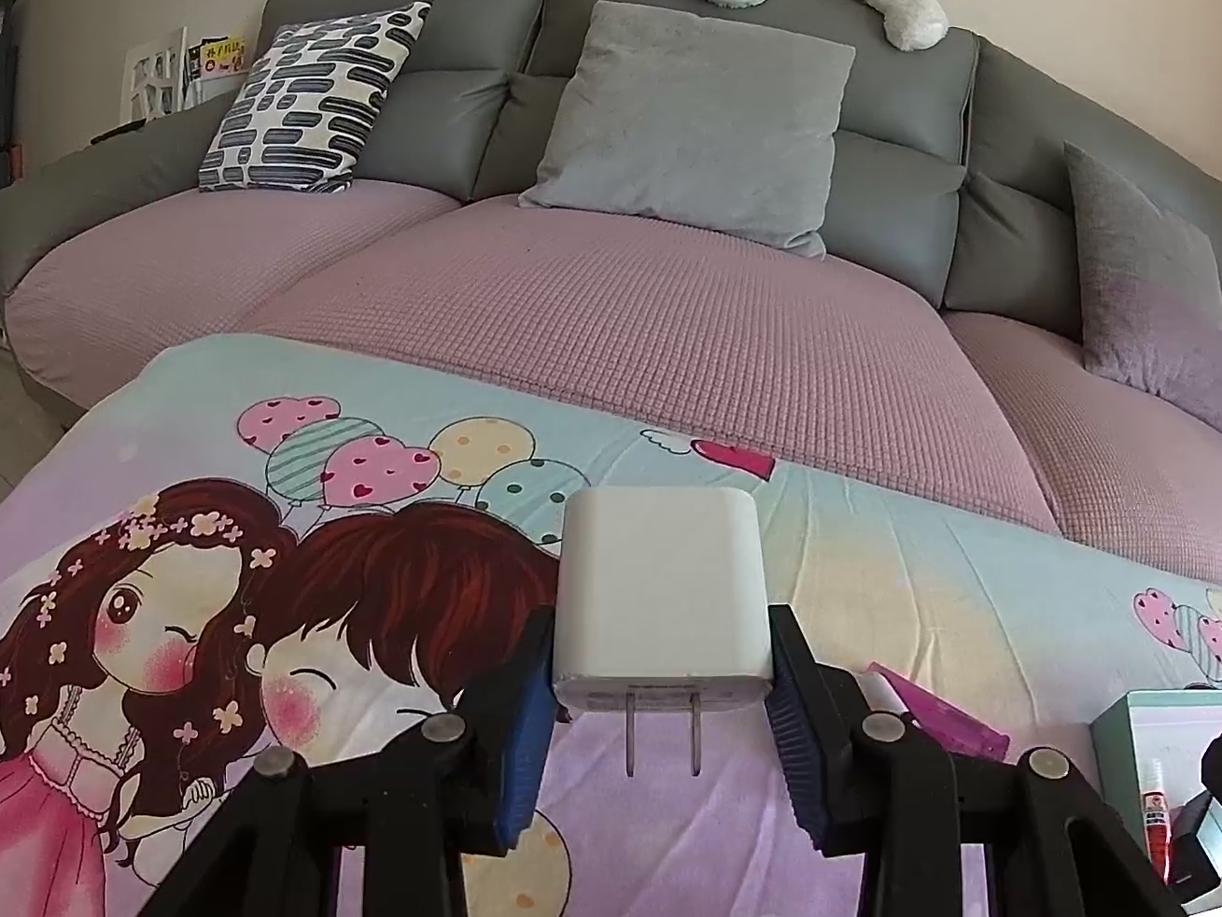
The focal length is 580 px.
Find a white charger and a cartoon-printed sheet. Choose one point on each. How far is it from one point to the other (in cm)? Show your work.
White charger: at (660, 613), depth: about 10.1 cm
Cartoon-printed sheet: at (287, 542), depth: about 22.4 cm
Offset across the image: about 17.1 cm
Depth offset = 22.4 - 10.1 = 12.3 cm
Straight-line distance = sqrt(offset across the image^2 + depth offset^2) = sqrt(17.1^2 + 12.3^2) = 21.1 cm
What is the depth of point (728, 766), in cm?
19.5
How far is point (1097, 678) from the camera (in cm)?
23.8
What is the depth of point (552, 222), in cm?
62.5
